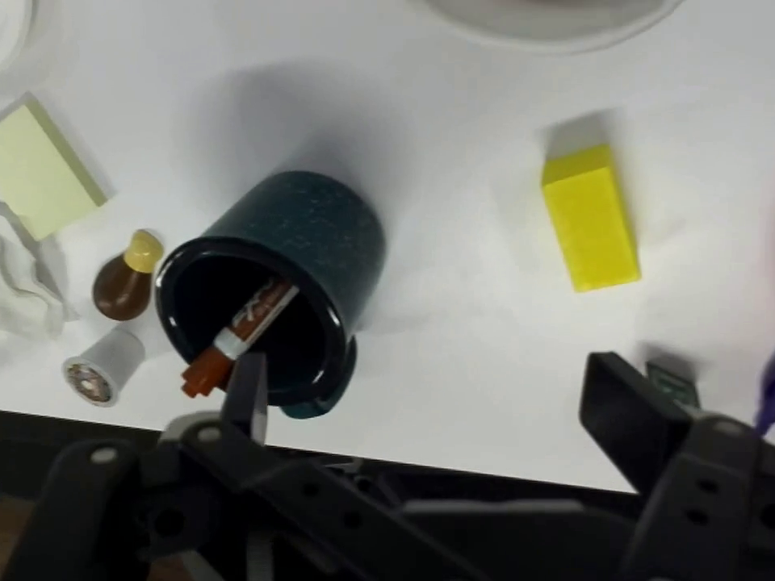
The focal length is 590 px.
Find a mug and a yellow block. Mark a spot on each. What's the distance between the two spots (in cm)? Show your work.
Mug: pixel (320, 227), depth ≈ 29.0 cm
Yellow block: pixel (591, 225), depth ≈ 26.6 cm
Offset across the image ≈ 12.1 cm
Depth offset = 29.0 - 26.6 = 2.4 cm
Straight-line distance = √(offset across the image² + depth offset²) = √(12.1² + 2.4²) = 12.3 cm
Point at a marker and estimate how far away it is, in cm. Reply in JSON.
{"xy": [257, 317], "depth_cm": 30.5}
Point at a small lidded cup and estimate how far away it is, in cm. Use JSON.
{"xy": [107, 363], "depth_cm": 44.4}
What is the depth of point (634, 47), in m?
0.25
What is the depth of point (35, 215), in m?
0.42
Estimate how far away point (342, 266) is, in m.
0.28
